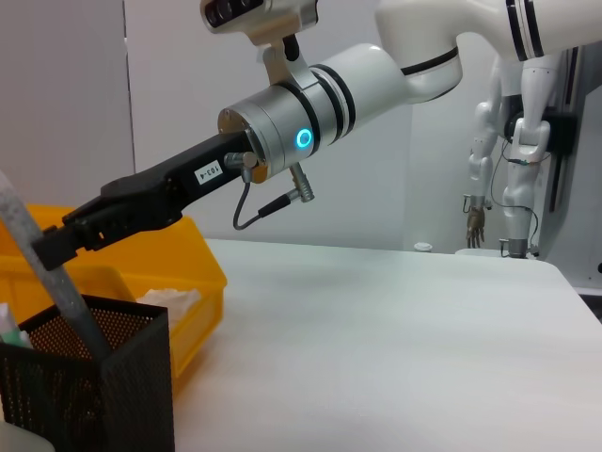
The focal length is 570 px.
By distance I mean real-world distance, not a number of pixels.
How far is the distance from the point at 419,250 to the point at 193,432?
2.254 m

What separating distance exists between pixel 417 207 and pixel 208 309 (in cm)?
212.2

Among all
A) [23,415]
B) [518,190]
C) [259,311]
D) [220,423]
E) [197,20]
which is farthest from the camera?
[518,190]

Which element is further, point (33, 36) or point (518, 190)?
point (518, 190)

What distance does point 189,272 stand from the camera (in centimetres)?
53.7

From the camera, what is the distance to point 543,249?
2022 millimetres

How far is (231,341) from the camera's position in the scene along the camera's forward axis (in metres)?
0.554

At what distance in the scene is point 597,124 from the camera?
1.840 m

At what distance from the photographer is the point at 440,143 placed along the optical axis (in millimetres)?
2429

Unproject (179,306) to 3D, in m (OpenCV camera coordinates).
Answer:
(-0.100, 0.068, 0.497)

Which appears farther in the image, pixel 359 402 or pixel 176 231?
pixel 176 231

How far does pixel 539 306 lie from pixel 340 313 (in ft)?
0.735

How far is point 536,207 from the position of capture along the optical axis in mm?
1945

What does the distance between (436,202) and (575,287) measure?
67.3 cm

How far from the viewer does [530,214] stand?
178.8 cm

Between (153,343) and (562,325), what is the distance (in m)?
0.440

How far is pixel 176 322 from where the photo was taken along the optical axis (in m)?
0.482

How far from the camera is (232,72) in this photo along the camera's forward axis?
794 mm

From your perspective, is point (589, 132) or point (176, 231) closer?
point (176, 231)

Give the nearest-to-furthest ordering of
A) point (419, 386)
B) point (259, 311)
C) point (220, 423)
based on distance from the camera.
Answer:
point (220, 423), point (419, 386), point (259, 311)

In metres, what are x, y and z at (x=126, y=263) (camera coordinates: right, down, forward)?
(-0.160, 0.034, 0.547)

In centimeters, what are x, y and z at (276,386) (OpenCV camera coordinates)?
(-1.5, 13.2, 47.8)

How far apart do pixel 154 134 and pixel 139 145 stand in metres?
0.029
